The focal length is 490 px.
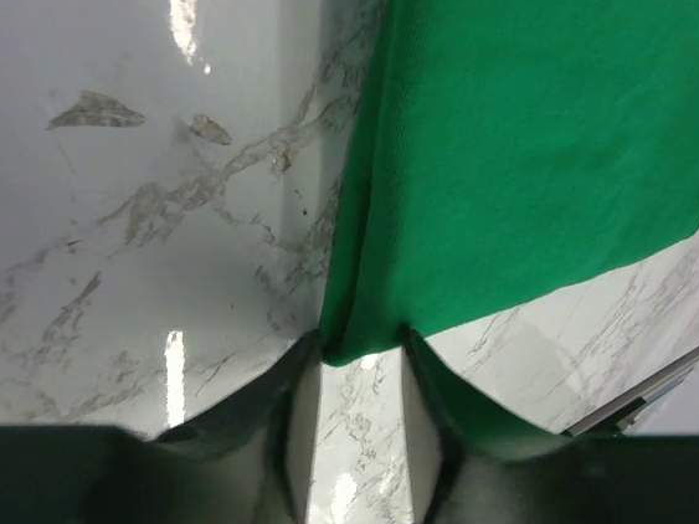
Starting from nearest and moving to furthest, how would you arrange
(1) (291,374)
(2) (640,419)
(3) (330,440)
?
(1) (291,374) < (3) (330,440) < (2) (640,419)

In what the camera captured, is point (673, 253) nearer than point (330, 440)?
No

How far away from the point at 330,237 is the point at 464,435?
74 millimetres

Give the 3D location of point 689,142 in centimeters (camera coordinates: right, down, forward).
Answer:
(14.2, -5.0, 19.9)

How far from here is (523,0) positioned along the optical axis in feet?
0.367

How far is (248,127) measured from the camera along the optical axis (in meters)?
0.102

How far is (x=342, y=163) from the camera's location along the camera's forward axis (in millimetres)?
121

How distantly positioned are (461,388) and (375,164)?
5.7 centimetres

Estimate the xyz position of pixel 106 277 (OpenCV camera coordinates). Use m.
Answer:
(-0.051, 0.003, 0.103)

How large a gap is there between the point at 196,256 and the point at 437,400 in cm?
6.3

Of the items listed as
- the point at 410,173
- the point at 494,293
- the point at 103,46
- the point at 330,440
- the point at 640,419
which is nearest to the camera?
the point at 103,46

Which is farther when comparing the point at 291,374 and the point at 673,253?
the point at 673,253

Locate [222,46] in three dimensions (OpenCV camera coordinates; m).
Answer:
(-0.023, -0.039, 0.090)

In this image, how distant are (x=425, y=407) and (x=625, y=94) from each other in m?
0.130

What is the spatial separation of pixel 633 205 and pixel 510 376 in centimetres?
12.7

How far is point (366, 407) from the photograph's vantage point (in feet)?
0.669

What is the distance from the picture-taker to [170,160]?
3.81 inches

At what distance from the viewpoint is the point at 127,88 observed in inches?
3.35

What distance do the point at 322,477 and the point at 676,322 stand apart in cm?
41.2

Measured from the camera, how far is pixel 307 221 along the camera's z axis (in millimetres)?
125

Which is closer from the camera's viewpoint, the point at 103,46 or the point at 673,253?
the point at 103,46

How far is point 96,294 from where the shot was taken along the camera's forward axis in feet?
0.342

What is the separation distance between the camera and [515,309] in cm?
22.9
